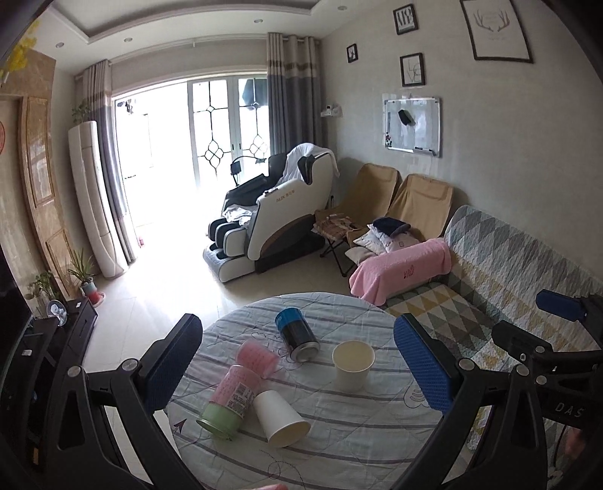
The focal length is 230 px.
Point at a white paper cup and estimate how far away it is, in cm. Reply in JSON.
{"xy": [283, 426], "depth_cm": 26.1}
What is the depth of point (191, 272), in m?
2.130
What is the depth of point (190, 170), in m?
2.629
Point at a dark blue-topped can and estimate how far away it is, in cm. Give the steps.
Pixel: (296, 332)
Edges: (283, 341), (310, 328)
Size in the image = √((310 - 283)² + (341 - 328)²) = 30 px
Actual size ≈ 6.1 cm
Distance = focal length · actual size / size in the image = 230 · 6.1 / 30 = 46.8 cm
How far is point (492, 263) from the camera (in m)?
0.901
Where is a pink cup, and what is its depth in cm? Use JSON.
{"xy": [254, 356], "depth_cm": 40.3}
